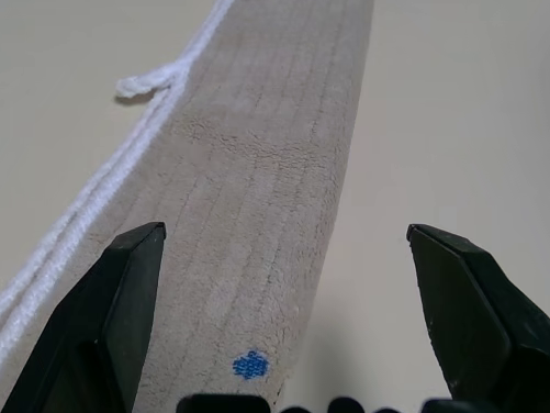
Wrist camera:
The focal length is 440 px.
Compute the depth of the point at (x=509, y=346) in camera coordinates. Roughly is fine. Answer in a sentence.
=> The estimated depth of the point at (x=509, y=346) from the camera is 3 inches.
What's the range from the camera to the point at (x=12, y=86)? Roughly is fine. Answer in a sentence.
=> Looking through the camera, the point at (x=12, y=86) is about 11 inches away.
How far does the point at (x=8, y=1) lie from the point of view of this shot? Roughly is fine. Tell me briefly.
=> The camera depth at the point at (x=8, y=1) is 13 inches.
Say the depth of the point at (x=164, y=101). Roughly is fine. Answer in a sentence.
=> The distance from the camera to the point at (x=164, y=101) is 10 inches.
the depth at the point at (x=494, y=167)? Roughly is fine. Answer in a sentence.
=> The camera sees the point at (x=494, y=167) at a depth of 9 inches.
What's the distance from my viewpoint to the point at (x=172, y=57)? Roughly is fine. Answer in a sentence.
=> The point at (x=172, y=57) has a depth from the camera of 11 inches.
